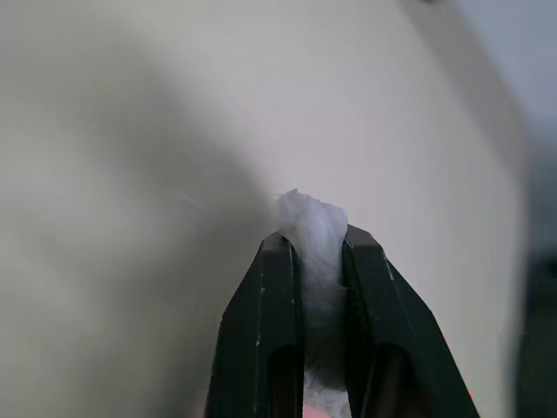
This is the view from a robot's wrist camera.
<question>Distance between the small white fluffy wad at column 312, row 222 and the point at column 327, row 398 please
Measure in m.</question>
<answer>About 0.038 meters.</answer>
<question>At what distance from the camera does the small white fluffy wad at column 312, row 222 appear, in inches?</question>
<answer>About 3.1 inches.</answer>
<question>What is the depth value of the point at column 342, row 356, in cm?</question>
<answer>About 6.9 centimeters.</answer>
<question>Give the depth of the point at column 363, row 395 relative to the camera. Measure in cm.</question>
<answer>About 6.3 centimeters.</answer>
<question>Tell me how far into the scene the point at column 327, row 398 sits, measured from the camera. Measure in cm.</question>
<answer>About 7.3 centimeters.</answer>
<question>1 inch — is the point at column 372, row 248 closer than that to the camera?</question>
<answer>No.</answer>
